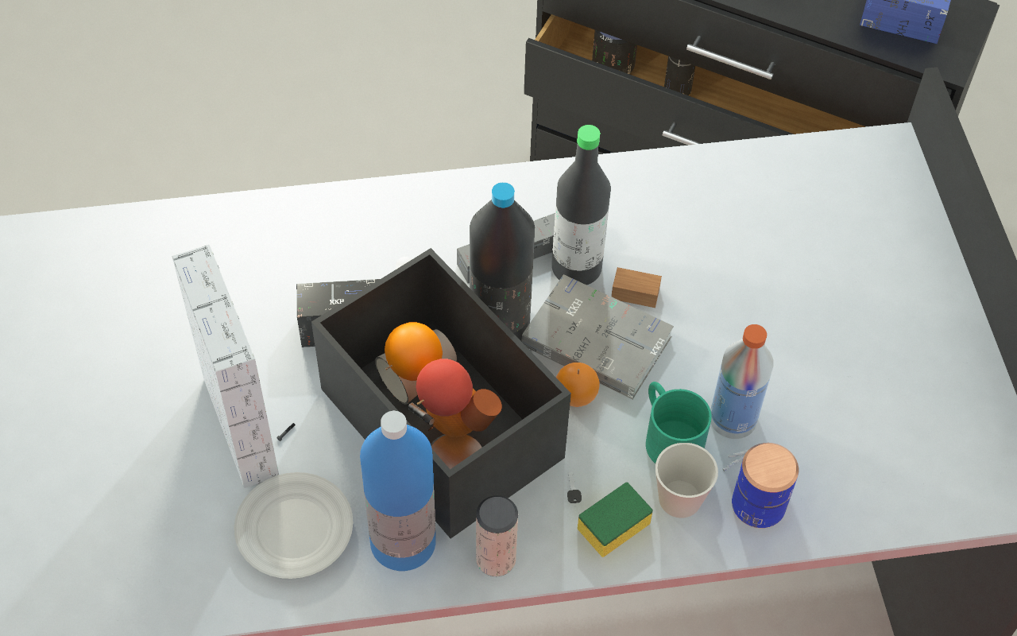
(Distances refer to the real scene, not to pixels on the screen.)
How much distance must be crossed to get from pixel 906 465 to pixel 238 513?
0.919 meters

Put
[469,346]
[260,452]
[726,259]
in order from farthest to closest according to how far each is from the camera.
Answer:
[726,259], [469,346], [260,452]

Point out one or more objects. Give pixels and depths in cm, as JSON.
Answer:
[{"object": "battery", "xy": [421, 413], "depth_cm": 213.6}, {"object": "cylinder", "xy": [481, 410], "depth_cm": 207.4}]

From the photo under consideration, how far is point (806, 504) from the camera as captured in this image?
2165mm

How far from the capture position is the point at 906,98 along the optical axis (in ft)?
8.870

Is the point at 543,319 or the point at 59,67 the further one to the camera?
the point at 59,67

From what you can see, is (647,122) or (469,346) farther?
(647,122)

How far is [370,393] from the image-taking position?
206.7 centimetres

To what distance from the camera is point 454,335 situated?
7.454 ft

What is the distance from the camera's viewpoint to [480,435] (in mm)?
2213

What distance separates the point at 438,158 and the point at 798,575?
1.240 meters

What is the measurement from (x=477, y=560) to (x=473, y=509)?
69 millimetres

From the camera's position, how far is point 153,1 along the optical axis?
383.4 centimetres

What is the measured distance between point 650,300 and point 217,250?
0.654m

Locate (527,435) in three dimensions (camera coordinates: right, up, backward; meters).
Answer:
(0.024, -0.152, -2.057)

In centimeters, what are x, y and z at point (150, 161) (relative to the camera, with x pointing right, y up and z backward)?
(-80.0, 34.9, -354.9)

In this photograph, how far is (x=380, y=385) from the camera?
2.257 m

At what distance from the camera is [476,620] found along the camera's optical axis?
294.0 cm
